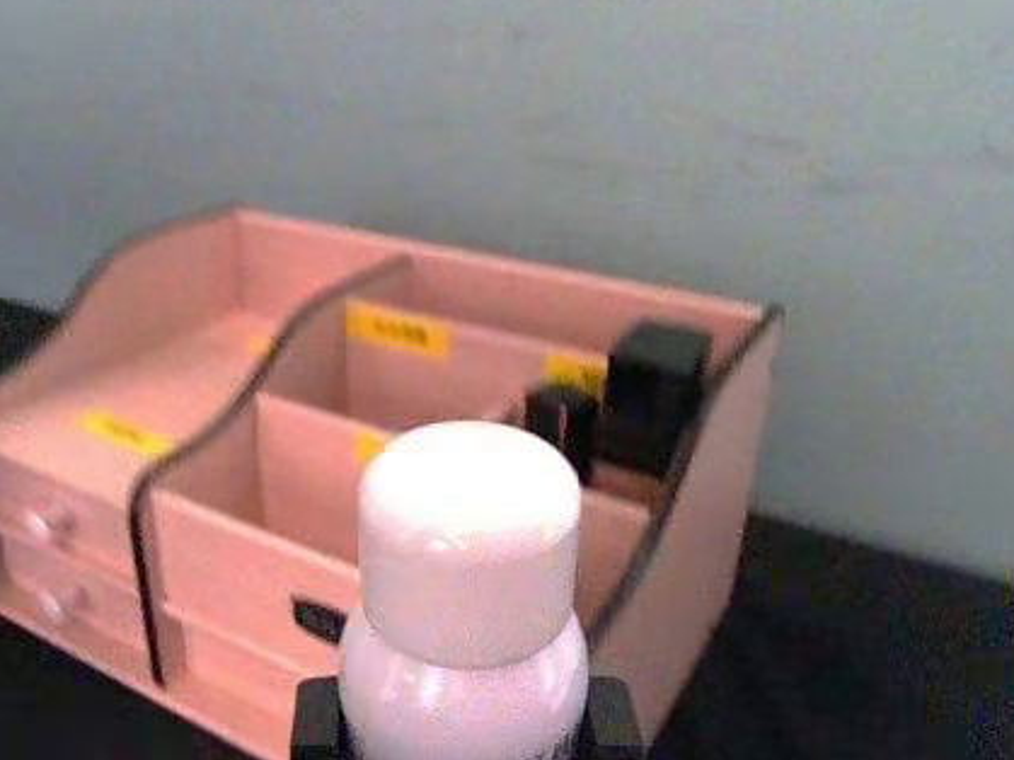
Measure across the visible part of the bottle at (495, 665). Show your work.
True size ≈ 3.8 cm
Edge pixels: (339, 672), (585, 661)
Apparent size = √((585 − 339)² + (672 − 661)²) = 246 px
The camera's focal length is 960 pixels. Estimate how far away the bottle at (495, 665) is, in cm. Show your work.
Depth = focal length × true size ÷ apparent size = 960 × 3.8 ÷ 246 = 14.8 cm
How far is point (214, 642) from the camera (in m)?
0.35
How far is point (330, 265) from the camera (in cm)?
46.6
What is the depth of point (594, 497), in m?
0.30
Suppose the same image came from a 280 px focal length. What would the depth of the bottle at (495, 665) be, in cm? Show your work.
Depth = focal length × true size ÷ apparent size = 280 × 3.8 ÷ 246 = 4.3 cm
